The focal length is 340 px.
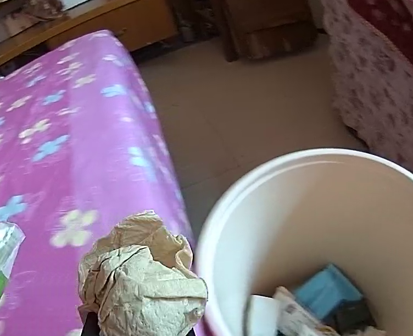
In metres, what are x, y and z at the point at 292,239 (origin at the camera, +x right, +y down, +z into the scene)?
(0.121, 0.092, 0.451)

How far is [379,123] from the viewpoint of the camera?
2.423 ft

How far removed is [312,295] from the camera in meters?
0.46

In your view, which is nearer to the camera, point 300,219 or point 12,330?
point 12,330

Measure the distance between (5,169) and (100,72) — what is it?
0.22 meters

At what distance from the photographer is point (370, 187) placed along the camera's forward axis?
0.36 m

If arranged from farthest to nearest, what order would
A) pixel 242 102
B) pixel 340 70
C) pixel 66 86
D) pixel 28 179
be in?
1. pixel 242 102
2. pixel 340 70
3. pixel 66 86
4. pixel 28 179

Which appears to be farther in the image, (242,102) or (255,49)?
(255,49)

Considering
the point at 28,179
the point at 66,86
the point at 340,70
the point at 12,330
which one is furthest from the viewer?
the point at 340,70

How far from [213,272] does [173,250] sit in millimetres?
199

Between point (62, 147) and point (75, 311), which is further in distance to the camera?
point (62, 147)

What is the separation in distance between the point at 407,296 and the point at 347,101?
2.043 ft

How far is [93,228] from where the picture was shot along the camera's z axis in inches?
9.54

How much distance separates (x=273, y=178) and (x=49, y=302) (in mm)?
270

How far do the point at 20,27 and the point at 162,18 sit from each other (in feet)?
2.36

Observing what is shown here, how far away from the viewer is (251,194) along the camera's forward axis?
0.37 metres

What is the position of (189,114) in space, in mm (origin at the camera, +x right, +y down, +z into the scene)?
(-55, -192, 1201)

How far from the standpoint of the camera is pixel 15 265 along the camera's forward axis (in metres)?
0.23

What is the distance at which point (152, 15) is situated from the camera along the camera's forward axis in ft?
4.50

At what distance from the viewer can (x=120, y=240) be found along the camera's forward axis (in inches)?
4.67

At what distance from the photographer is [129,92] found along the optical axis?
456 millimetres

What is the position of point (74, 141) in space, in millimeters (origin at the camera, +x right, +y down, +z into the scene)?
(-142, -33, 351)

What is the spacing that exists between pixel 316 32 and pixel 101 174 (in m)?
1.38
